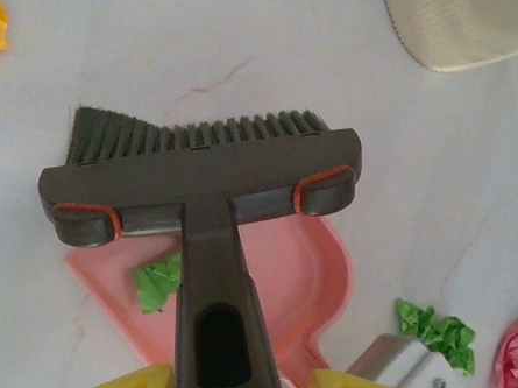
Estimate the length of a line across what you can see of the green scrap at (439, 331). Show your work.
Actual span ≈ 7.3 cm
Opposite edges: (395, 302), (473, 354)
Span in the image = √((473 - 395)² + (354 - 302)²) = 94 px
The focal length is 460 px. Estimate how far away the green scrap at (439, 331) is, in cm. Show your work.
Distance = focal length · actual span / span in the image = 460 · 7.3 / 94 = 35.7 cm
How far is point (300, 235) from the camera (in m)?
0.32
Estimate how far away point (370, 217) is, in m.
0.35
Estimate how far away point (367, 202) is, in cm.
34.6
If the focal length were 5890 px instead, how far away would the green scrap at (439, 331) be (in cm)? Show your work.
Distance = focal length · actual span / span in the image = 5890 · 7.3 / 94 = 457.4 cm
